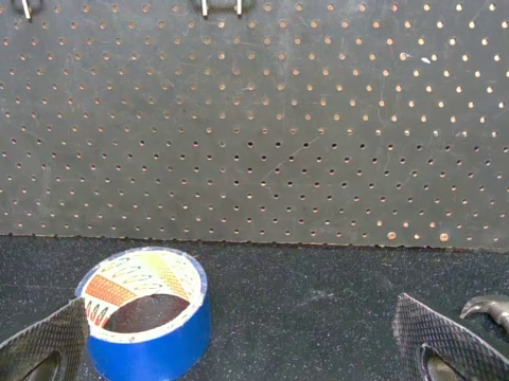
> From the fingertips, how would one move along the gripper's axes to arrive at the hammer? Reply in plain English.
19.8 centimetres to the right, 12.9 centimetres down and 11.9 centimetres forward, relative to the hand.
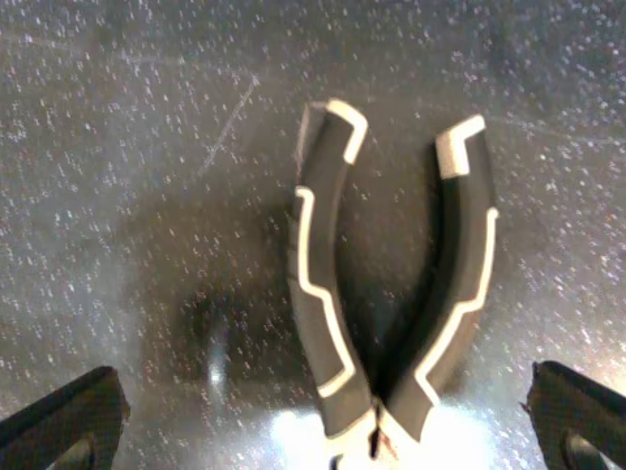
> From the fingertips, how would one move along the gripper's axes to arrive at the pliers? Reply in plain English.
1.1 centimetres to the right, 1.9 centimetres down and 1.2 centimetres forward, relative to the hand.
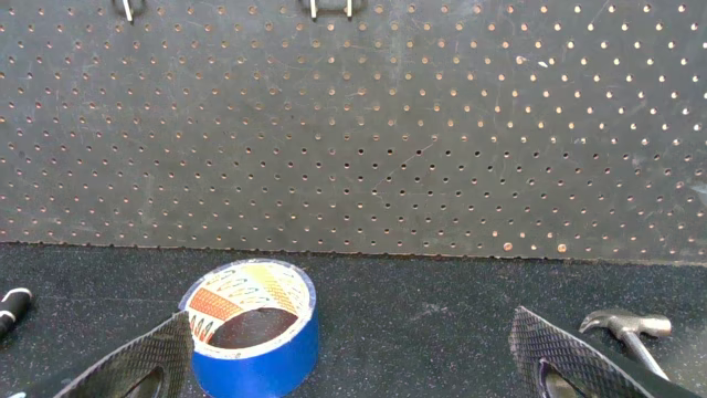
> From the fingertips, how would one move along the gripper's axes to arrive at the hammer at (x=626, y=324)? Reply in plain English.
19.9 centimetres to the right, 13.0 centimetres down and 12.0 centimetres forward, relative to the hand.
